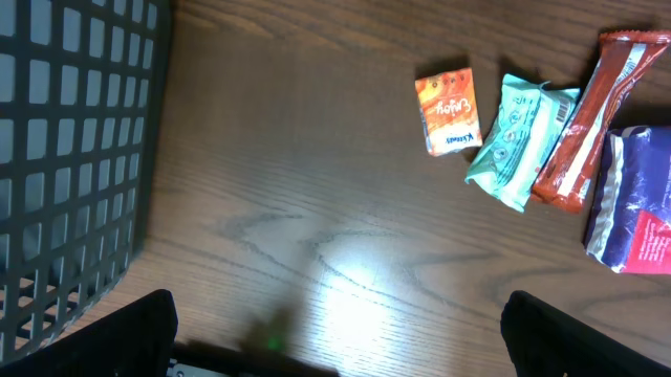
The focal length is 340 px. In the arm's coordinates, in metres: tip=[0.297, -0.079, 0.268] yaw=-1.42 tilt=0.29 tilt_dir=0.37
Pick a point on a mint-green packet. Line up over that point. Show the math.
Mint-green packet: at (535, 109)
Where the gripper would land: (354, 176)
Error right in the image ≈ 0.163 m
Error up in the image ≈ 0.069 m
Image right, in the arm's axes = (cos(yaw), sin(yaw)) = (cos(-1.42), sin(-1.42)) = (0.150, -0.989)
Image up, in the arm's axes = (-sin(yaw), cos(yaw)) = (0.989, 0.150)
Move = error right × image right + error up × image up = 0.163 × (0.150, -0.989) + 0.069 × (0.989, 0.150) = (0.093, -0.151) m
Goal = tip + move = (0.297, -0.079) + (0.093, -0.151) = (0.390, -0.230) m
Length of the move = √(0.093² + (-0.151)²) = 0.177 m
Lined up before moving (within 0.02 m)? 0.177 ≥ 0.02, so no
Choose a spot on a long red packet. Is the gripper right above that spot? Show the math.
Long red packet: at (632, 48)
Where the gripper would land: (354, 176)
Error right in the image ≈ 0.245 m
Error up in the image ≈ 0.124 m
Image right, in the arm's axes = (cos(yaw), sin(yaw)) = (cos(-1.42), sin(-1.42)) = (0.150, -0.989)
Image up, in the arm's axes = (-sin(yaw), cos(yaw)) = (0.989, 0.150)
Move = error right × image right + error up × image up = 0.245 × (0.150, -0.989) + 0.124 × (0.989, 0.150) = (0.159, -0.224) m
Goal = tip + move = (0.297, -0.079) + (0.159, -0.224) = (0.456, -0.303) m
Length of the move = √(0.159² + (-0.224)²) = 0.275 m
Lined up (within 0.02 m)? 0.275 ≥ 0.02, so no
